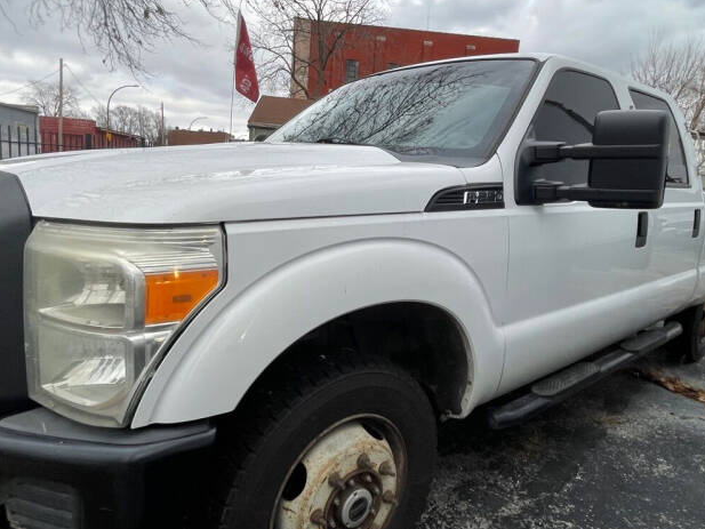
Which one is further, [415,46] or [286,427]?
[415,46]

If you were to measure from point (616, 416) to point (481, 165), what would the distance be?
2.38 metres

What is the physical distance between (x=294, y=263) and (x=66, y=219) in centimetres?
57

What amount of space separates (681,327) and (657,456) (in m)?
1.27

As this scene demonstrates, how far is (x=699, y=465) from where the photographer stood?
289 cm

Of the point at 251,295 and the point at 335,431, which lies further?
the point at 335,431

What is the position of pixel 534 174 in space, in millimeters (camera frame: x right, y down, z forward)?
(730, -364, 2120)

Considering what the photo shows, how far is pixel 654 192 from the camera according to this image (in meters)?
1.62

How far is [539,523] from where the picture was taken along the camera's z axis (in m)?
2.32

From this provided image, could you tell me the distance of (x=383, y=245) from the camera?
1606 mm

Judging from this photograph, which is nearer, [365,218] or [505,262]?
[365,218]

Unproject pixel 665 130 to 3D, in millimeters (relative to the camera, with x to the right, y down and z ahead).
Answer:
(936, -401, 1581)

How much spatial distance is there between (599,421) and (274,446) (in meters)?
2.72

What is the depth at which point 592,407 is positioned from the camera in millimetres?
3611

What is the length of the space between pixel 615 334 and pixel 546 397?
794mm

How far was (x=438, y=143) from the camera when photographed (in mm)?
2174

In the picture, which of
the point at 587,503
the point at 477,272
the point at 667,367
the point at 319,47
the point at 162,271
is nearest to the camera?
the point at 162,271

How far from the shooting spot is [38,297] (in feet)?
4.19

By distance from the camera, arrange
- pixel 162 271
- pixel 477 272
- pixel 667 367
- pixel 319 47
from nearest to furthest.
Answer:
1. pixel 162 271
2. pixel 477 272
3. pixel 667 367
4. pixel 319 47

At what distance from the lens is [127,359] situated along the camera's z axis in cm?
118

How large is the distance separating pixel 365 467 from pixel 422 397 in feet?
1.05

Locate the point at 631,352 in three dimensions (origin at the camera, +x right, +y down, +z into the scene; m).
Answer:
(1.60, 0.50, 3.04)

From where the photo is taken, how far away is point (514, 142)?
209 centimetres
